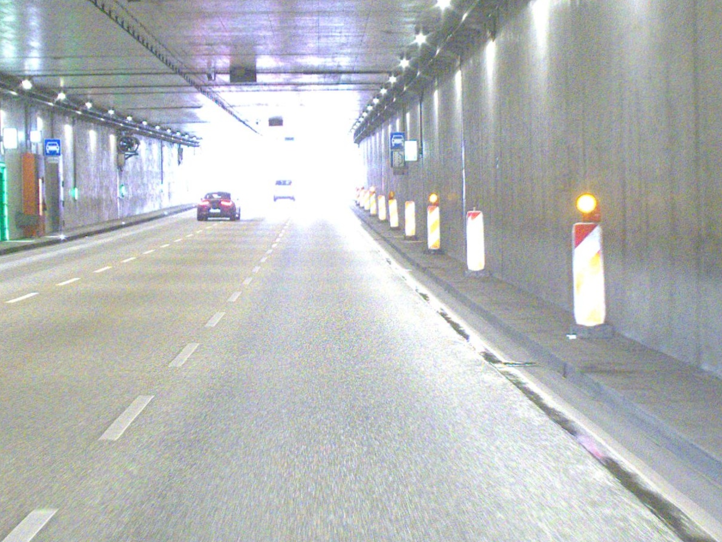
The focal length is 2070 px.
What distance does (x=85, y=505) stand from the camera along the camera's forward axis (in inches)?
410

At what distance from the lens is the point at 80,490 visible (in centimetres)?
1085

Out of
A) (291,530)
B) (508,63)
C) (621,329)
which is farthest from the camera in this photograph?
(508,63)

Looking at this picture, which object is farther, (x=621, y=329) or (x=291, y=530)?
(x=621, y=329)

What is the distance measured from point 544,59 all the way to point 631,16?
903 centimetres

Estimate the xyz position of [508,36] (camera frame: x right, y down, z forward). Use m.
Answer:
(2.62, -4.14, 36.80)

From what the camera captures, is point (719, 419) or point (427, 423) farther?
point (427, 423)

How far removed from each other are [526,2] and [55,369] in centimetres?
1630

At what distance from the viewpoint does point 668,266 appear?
19.4 meters

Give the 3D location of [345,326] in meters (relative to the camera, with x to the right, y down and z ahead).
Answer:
(-0.19, 0.67, 25.21)

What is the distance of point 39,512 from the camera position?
33.1ft

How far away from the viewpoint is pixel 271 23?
142ft

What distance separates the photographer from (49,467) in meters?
11.9

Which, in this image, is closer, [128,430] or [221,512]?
[221,512]

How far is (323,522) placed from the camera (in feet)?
32.7

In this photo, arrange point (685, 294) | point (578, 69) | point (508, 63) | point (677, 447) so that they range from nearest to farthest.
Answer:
point (677, 447) < point (685, 294) < point (578, 69) < point (508, 63)

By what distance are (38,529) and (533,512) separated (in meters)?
2.42

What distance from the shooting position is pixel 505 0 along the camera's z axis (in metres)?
33.2

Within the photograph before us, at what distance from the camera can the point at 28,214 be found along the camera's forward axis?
206ft

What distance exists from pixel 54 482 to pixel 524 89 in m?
23.5

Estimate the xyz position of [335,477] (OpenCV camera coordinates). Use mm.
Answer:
(-140, 1134, 11495)

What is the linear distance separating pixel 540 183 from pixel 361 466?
19.8 m

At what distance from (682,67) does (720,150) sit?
1848 millimetres
